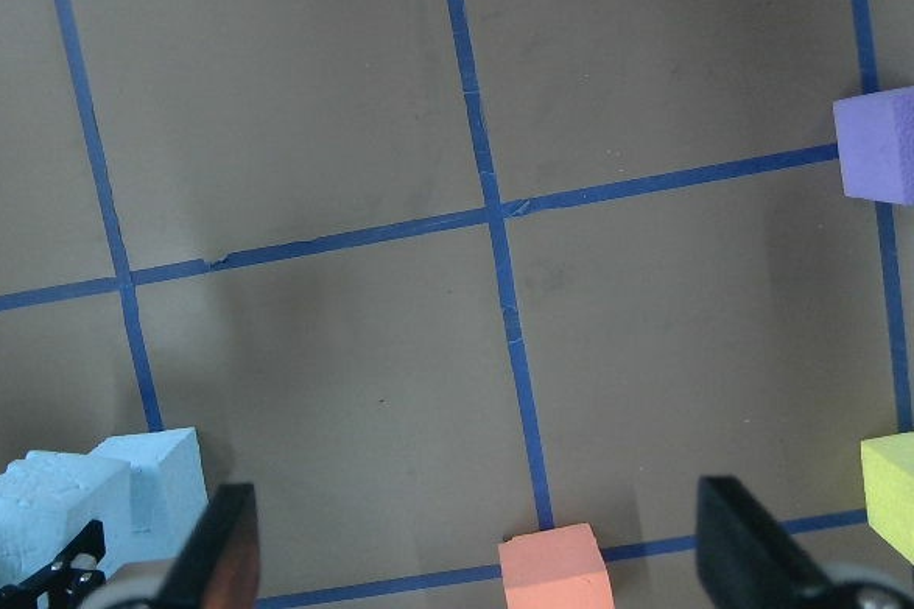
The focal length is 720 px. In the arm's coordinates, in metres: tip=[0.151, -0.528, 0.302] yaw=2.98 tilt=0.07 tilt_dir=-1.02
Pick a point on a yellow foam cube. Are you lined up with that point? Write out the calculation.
Yellow foam cube: pixel (888, 457)
Spot straight below the gripper: (462, 298)
Gap right in the picture ≈ 0.256 m
Gap up in the picture ≈ -0.097 m
Picture right, in the arm's axes = (cos(yaw), sin(yaw)) = (cos(2.98), sin(2.98)) = (-0.987, 0.161)
Picture up, in the arm's axes = (-sin(yaw), cos(yaw)) = (-0.161, -0.987)
Move = gap right × picture right + gap up × picture up = 0.256 × (-0.987, 0.161) + (-0.097) × (-0.161, -0.987) = (-0.237, 0.137) m
New position = tip + move = (0.151, -0.528) + (-0.237, 0.137) = (-0.086, -0.391) m
Length of the move = √((-0.237)² + 0.137²) = 0.274 m
Lined up (within 0.02 m)? 0.274 ≥ 0.02, so no
